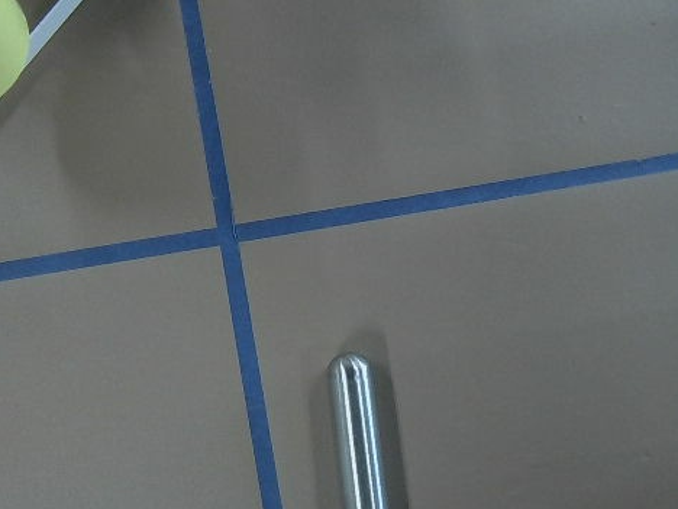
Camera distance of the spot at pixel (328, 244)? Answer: 0.366 meters.
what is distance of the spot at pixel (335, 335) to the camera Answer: 0.362 meters.
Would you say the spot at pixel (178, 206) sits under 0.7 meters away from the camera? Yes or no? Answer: Yes.
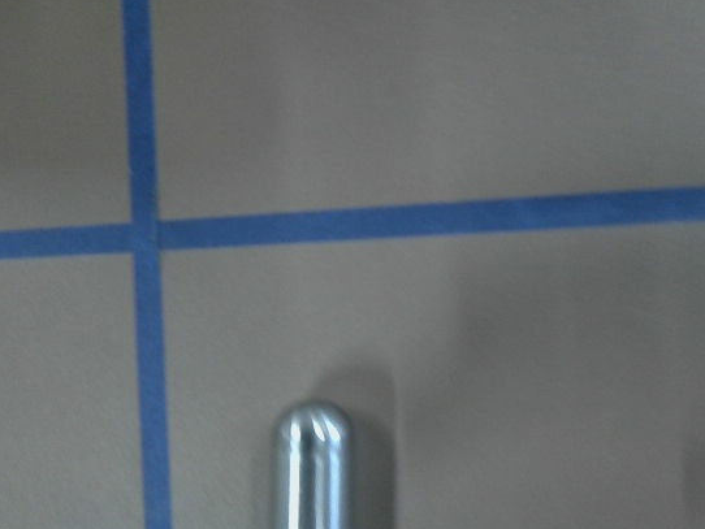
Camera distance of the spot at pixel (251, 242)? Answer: 0.190 meters.
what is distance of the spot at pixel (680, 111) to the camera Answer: 0.162 meters.
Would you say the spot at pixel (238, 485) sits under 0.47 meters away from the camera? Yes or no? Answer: Yes.
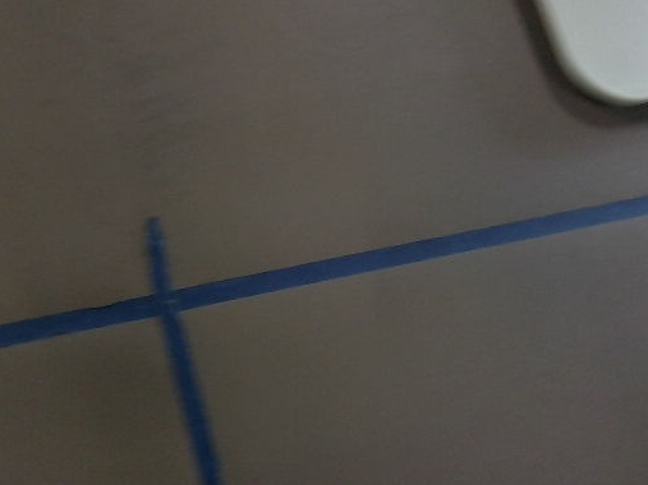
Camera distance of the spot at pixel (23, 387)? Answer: 0.246 meters.
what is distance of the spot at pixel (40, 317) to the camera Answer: 0.252 meters.
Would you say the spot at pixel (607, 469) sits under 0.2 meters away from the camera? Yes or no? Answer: No.
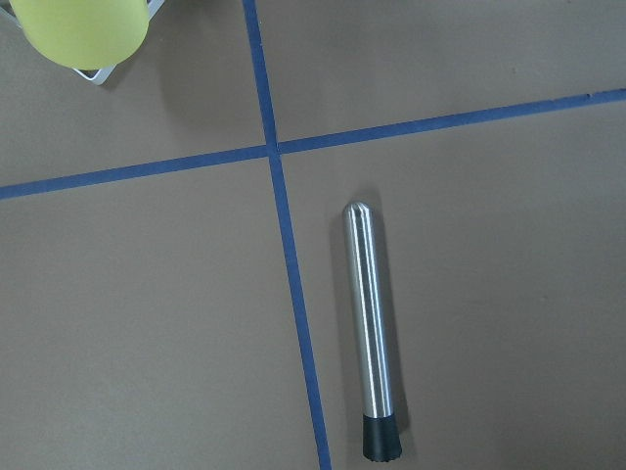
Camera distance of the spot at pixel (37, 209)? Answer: 0.367 meters.
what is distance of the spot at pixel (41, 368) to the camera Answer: 0.376 meters.
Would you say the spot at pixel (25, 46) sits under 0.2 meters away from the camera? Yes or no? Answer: No.
